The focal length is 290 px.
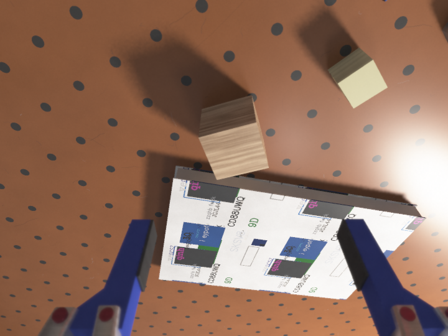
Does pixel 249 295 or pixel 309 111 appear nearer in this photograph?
pixel 309 111

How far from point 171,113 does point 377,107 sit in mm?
159

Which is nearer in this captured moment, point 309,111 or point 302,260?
point 309,111

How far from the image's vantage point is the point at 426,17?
0.184 m

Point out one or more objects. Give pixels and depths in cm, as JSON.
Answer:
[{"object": "book", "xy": [271, 233], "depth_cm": 29.4}, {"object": "cube", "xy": [232, 138], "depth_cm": 19.4}]

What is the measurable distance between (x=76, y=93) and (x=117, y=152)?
0.057m

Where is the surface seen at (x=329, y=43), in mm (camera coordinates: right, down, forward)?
(70, -83, 194)

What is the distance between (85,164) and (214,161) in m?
0.127

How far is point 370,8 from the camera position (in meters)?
0.181

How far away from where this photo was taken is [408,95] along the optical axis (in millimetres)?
218

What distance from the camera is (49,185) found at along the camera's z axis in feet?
0.902

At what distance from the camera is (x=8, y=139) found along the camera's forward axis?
242 millimetres

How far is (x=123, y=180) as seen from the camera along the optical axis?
0.271 metres

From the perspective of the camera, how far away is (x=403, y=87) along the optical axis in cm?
21.4

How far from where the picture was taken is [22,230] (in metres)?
0.317

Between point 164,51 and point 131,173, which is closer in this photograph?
point 164,51

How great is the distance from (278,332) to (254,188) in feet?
1.139

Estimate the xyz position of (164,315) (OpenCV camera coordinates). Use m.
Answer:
(-0.092, 0.227, 0.448)
